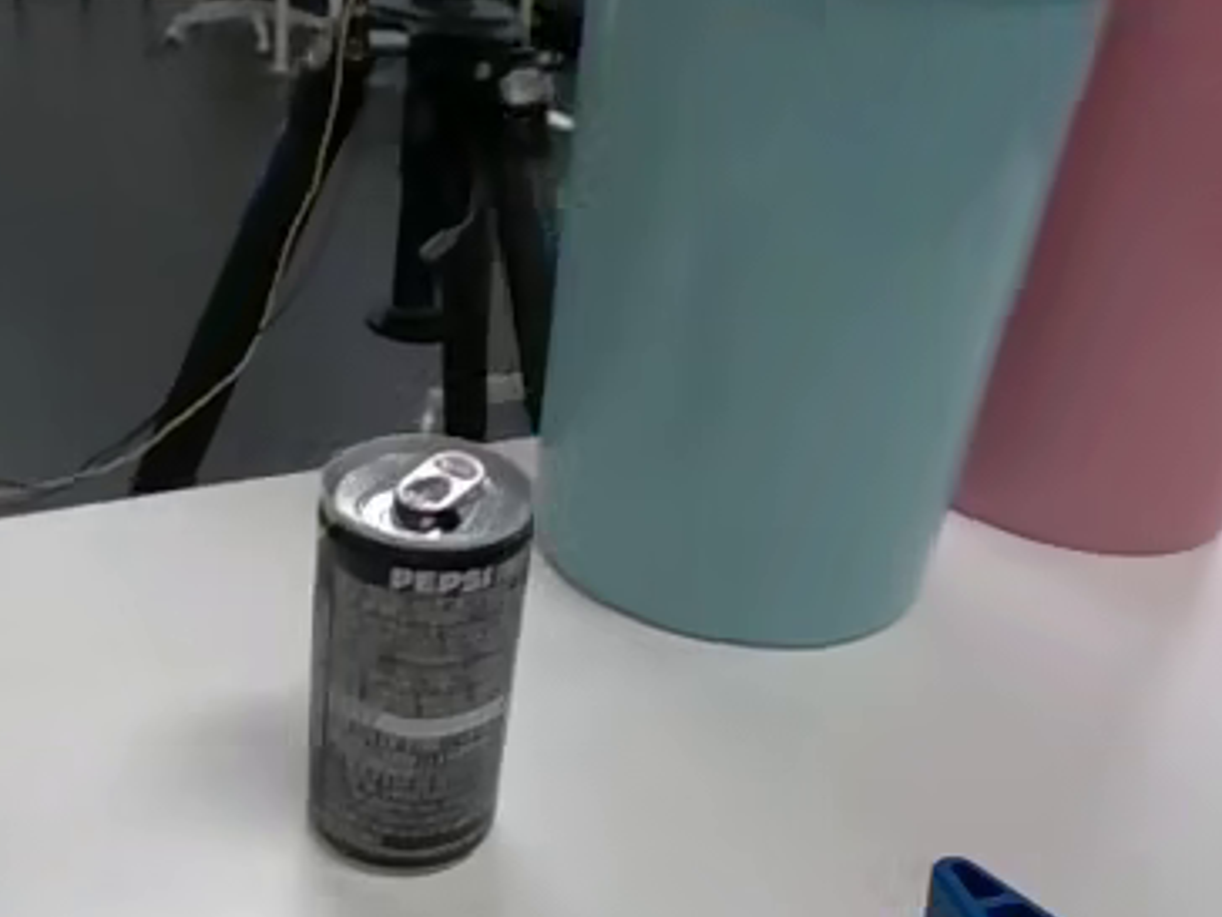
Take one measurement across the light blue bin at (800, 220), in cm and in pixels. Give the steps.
Physical span ≈ 14.2 cm
Edge pixels: (563, 246), (1013, 298)
Apparent span = √((1013 - 563)² + (298 - 246)²) = 453 px
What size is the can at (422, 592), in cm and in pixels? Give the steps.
Physical span ≈ 11.0 cm
Edge pixels: (409, 869), (430, 443)
Apparent span = √((430 - 409)² + (869 - 443)²) = 427 px
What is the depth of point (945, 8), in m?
0.341
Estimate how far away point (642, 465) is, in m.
0.433
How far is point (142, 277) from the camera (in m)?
3.112
